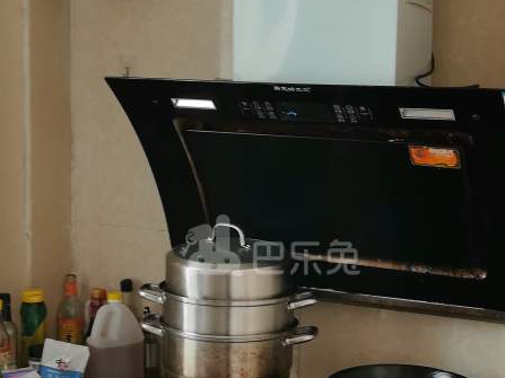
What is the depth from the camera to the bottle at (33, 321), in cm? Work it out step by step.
Edge pixels: (33, 288), (33, 363)
Real size across the view ~ 19.1 cm
Size in the image = 363 - 288 = 75 px
Focal length ~ 940 px
Distance = focal length * real size / size in the image = 940 * 19.1 / 75 = 239.4 cm
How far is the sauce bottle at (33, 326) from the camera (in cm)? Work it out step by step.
Edge pixels: (33, 288), (33, 363)
Real size across the view ~ 19.2 cm
Size in the image = 363 - 288 = 75 px
Distance = focal length * real size / size in the image = 940 * 19.2 / 75 = 240.6 cm
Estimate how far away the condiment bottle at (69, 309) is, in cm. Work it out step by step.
Edge pixels: (75, 274), (69, 343)
Real size across the view ~ 18.1 cm
Size in the image = sqrt((75 - 69)**2 + (343 - 274)**2) = 69 px
Distance = focal length * real size / size in the image = 940 * 18.1 / 69 = 246.6 cm
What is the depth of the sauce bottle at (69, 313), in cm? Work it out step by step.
Edge pixels: (73, 274), (69, 343)
Real size across the view ~ 18.1 cm
Size in the image = sqrt((73 - 69)**2 + (343 - 274)**2) = 69 px
Distance = focal length * real size / size in the image = 940 * 18.1 / 69 = 246.6 cm
